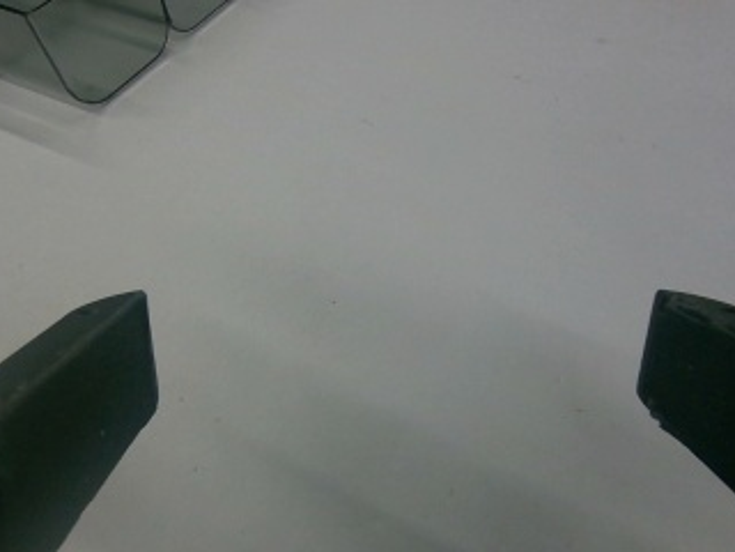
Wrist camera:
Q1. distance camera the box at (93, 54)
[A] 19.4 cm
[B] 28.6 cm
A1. [A] 19.4 cm

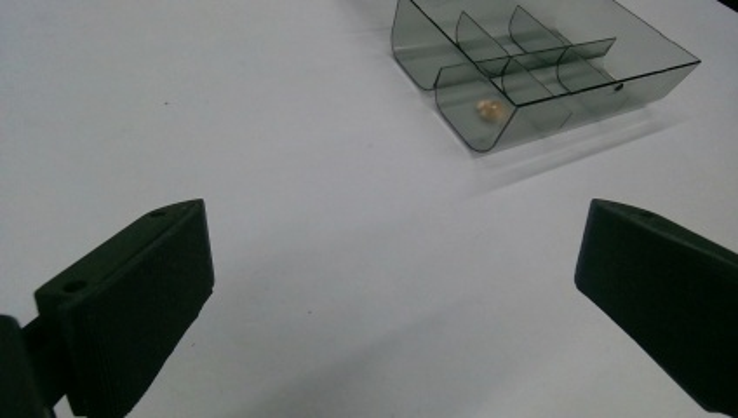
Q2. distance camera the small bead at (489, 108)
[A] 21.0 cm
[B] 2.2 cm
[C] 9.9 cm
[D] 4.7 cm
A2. [A] 21.0 cm

